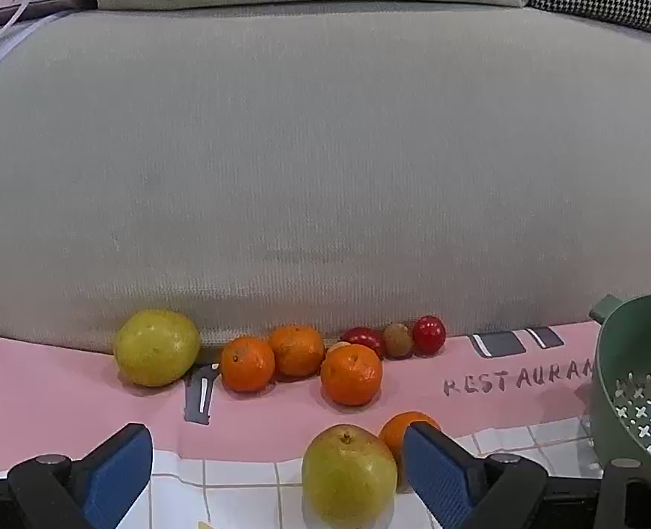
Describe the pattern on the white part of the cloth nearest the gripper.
A grid of thin lines
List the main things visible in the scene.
Assorted fruit, green colander, printed cloth, grey cushion, gripper fingers
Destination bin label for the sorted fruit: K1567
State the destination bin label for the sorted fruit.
K1567
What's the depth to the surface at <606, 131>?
450 millimetres
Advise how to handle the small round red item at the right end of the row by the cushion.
Grip it gently to avoid crushing it
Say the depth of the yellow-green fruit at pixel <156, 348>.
389 millimetres
